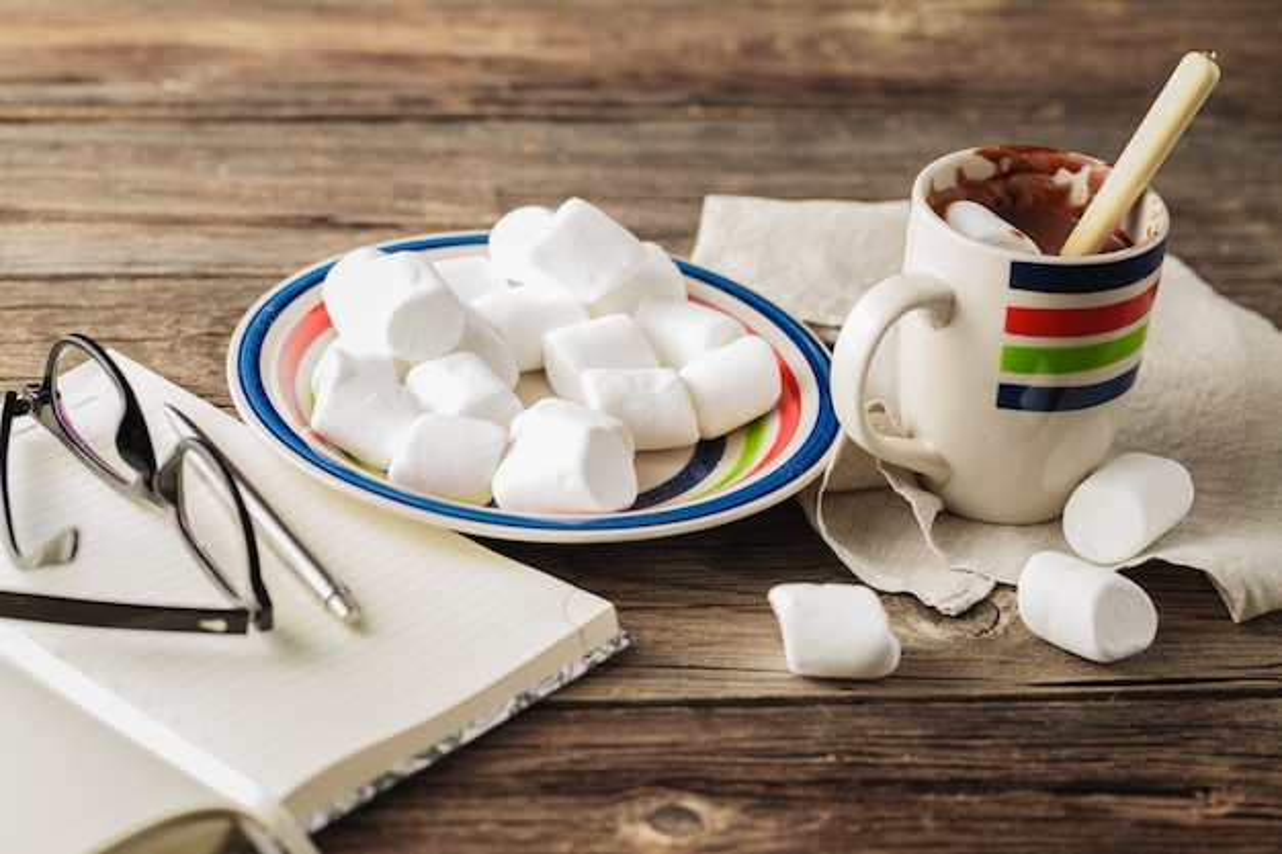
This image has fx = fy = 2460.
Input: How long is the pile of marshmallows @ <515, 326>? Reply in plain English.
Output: I'd say 150mm.
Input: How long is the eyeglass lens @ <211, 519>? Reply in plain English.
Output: I'd say 47mm.
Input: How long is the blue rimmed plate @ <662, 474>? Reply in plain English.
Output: I'd say 195mm.
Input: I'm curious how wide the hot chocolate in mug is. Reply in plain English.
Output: Roughly 86mm.
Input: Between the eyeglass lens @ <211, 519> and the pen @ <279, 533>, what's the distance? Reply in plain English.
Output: 25mm or so.
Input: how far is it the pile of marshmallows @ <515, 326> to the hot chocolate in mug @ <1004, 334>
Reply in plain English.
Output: The distance is about 174mm.
